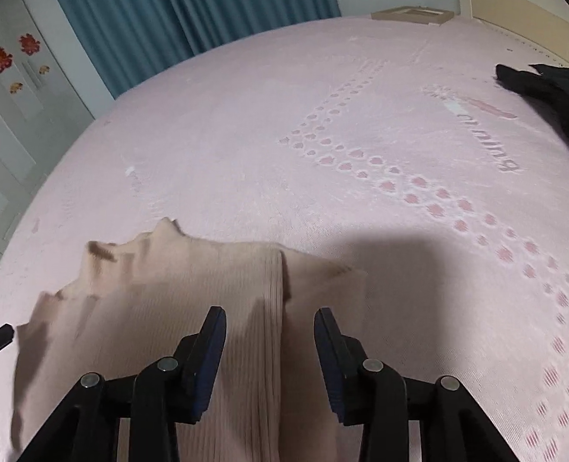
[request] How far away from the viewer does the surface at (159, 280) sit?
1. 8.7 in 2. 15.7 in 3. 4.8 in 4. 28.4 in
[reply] 1
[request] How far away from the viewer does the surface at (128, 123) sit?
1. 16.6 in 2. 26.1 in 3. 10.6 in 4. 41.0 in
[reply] 2
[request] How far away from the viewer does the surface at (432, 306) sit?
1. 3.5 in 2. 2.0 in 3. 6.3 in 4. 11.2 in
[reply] 3
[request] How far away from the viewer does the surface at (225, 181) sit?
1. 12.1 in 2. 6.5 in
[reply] 1
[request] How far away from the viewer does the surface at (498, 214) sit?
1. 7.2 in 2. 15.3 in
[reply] 1
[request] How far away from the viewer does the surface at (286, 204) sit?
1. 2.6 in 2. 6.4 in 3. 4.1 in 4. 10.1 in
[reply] 4
